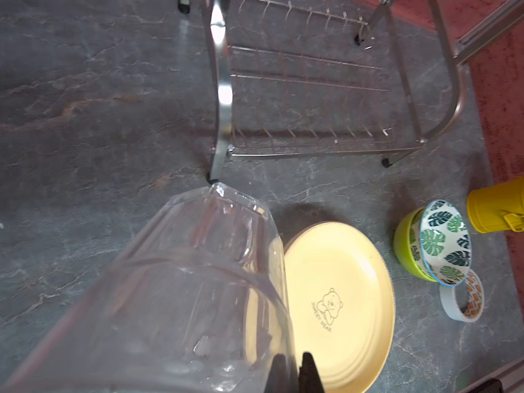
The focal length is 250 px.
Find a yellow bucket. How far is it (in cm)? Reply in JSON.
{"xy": [500, 210], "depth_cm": 49.4}
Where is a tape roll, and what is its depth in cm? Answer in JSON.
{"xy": [461, 299], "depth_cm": 49.8}
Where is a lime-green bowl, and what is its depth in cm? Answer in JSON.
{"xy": [407, 250], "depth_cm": 38.4}
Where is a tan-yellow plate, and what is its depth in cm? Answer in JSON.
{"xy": [340, 308], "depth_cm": 34.3}
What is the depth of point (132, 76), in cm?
30.9
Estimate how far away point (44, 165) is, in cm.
26.0
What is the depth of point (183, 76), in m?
0.336
